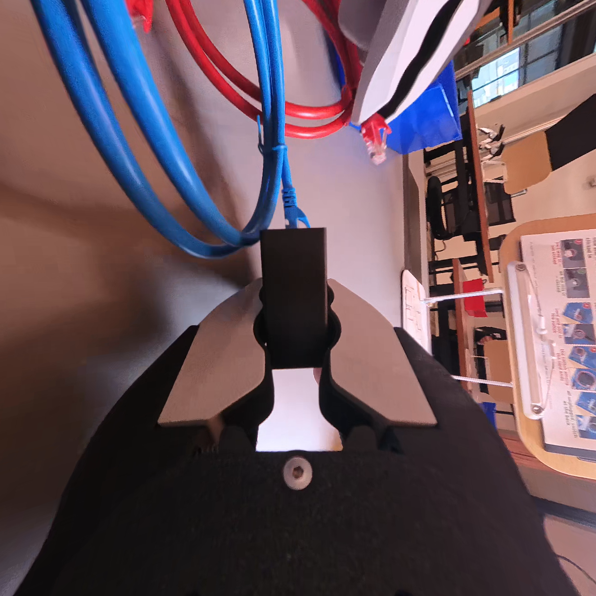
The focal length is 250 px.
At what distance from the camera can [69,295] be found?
3.80 inches

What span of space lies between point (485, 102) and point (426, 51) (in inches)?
242.08

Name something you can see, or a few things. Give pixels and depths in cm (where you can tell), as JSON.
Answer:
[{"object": "blue ethernet cord", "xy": [291, 206]}, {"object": "switch", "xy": [293, 290], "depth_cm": 9.2}, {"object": "red ethernet cord", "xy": [374, 135]}, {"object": "blue bin", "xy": [429, 122], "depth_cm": 35.1}]

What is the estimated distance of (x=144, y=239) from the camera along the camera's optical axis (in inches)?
4.70

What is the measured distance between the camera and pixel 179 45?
0.143 metres

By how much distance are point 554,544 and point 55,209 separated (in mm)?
3017

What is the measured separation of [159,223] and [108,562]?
74mm

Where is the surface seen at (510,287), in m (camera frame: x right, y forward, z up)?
(0.311, 0.365, 0.016)

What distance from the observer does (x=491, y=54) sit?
13.135ft

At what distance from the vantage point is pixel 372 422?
0.064 m

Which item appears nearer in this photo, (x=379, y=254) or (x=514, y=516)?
(x=514, y=516)

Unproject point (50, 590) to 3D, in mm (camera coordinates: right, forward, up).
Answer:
(-37, 37, -43)

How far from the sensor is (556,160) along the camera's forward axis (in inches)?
58.92

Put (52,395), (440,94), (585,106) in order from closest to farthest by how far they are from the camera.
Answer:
(52,395)
(440,94)
(585,106)

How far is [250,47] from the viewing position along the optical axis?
189 millimetres

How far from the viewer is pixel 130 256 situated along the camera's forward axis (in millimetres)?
114

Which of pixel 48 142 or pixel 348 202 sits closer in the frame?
pixel 48 142

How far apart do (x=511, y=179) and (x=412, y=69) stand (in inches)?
85.16
